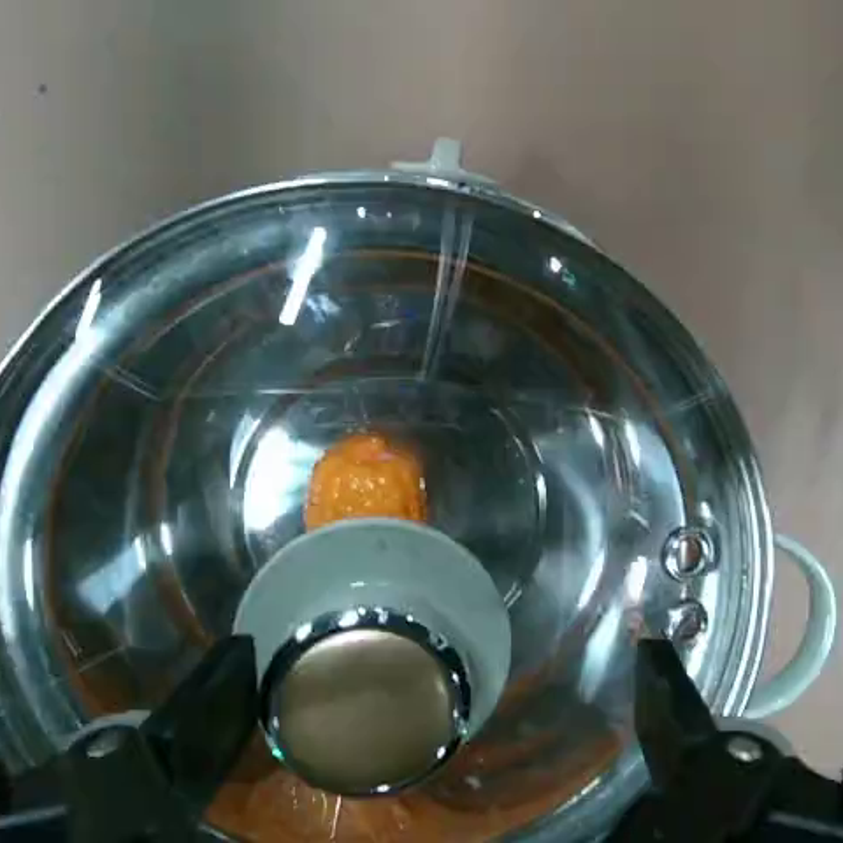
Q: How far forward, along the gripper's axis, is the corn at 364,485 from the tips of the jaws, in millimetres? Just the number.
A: 74
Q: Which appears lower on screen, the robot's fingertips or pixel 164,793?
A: pixel 164,793
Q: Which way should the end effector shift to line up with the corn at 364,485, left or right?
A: left
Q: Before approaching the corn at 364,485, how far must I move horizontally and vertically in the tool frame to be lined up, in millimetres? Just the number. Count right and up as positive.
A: [-33, 23]
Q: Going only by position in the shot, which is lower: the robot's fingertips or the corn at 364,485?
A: the robot's fingertips
